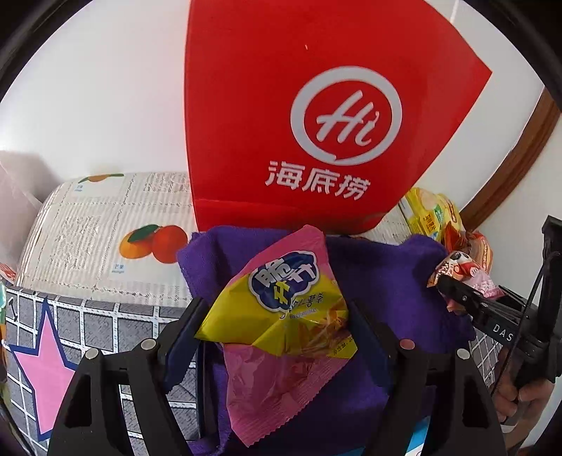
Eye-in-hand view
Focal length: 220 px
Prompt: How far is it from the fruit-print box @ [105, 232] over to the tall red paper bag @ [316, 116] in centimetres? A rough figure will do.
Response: 25 cm

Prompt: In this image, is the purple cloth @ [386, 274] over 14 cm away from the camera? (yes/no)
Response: Yes

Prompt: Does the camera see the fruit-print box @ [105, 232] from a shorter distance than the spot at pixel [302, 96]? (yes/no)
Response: No

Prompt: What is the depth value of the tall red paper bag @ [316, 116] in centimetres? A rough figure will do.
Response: 12 cm

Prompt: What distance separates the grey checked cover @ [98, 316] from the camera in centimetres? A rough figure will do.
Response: 14 cm

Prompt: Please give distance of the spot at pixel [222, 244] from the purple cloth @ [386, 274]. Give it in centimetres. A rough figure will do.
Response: 19 cm

